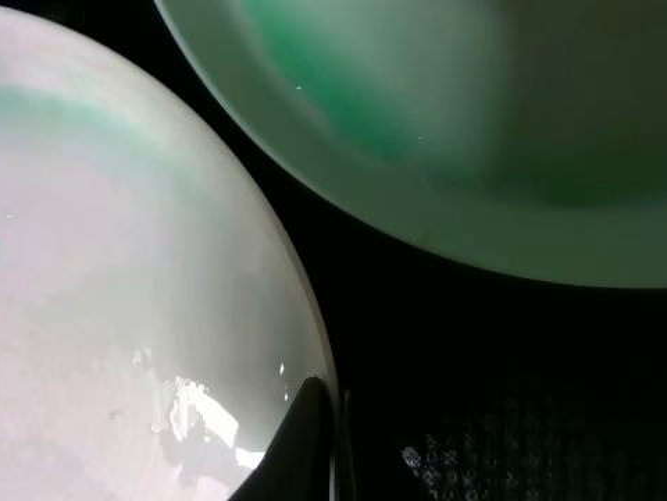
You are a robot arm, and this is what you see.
Question: Which of the spot at pixel (338,159) and the spot at pixel (50,416) is at the greater distance from the camera?
Answer: Between the spot at pixel (338,159) and the spot at pixel (50,416), the more distant from the lens is the spot at pixel (50,416).

Question: How far off is the spot at pixel (134,202) from whoever took this picture?
Answer: The depth of the spot at pixel (134,202) is 10.7 cm.

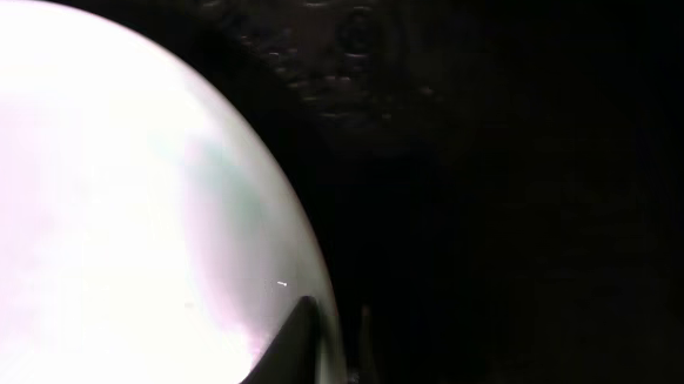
Question: How far off is the spot at pixel (279,174) from whoever took this picture?
Answer: The depth of the spot at pixel (279,174) is 9.7 cm.

